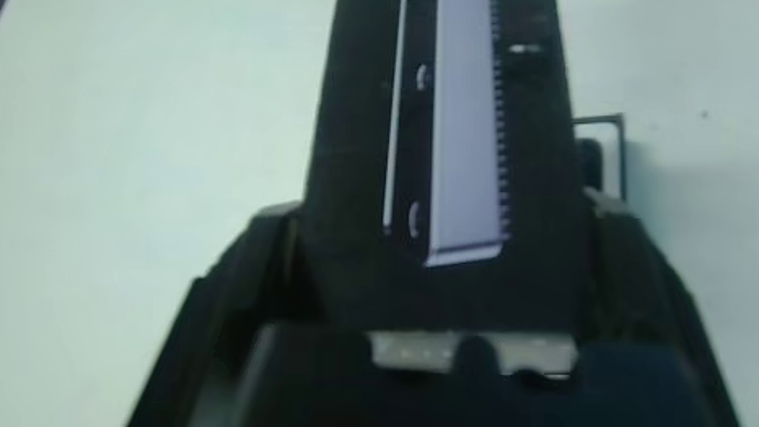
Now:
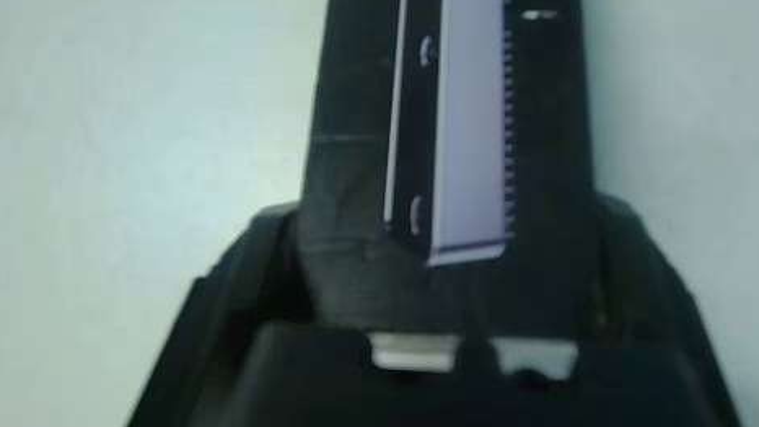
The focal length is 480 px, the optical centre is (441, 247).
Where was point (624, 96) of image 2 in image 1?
[671, 223]
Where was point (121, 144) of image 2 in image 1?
hidden
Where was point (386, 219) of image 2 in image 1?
moved
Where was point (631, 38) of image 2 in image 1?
[675, 184]
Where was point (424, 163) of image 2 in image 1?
moved
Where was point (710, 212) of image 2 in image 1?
[736, 304]
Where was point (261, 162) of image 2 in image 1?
hidden
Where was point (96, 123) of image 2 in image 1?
hidden
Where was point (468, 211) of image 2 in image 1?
moved
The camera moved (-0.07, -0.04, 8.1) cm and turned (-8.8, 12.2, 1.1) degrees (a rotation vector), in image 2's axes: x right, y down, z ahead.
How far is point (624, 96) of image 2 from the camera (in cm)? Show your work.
Match in image 1: (671, 223)
Lens distortion: small
With the camera's turn undone = (671, 223) rotated by (8.8, -12.2, -1.1) degrees = (557, 149)
Parallax in x = 557 - 624 = -67 px
Pixels from centre = 557 - 441 = 116 px
Depth = (focal length * move right - pixels from centre * move ahead) / parallax = (480 * (-0.07) - 116 * 8.1) / (-67) = (-33.6 - 939.6) / (-67) = -973.2 / (-67) = 14.5 cm
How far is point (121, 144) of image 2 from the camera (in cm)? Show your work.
Match in image 1: hidden, so can't triangulate
Depth ~ 16.7 cm
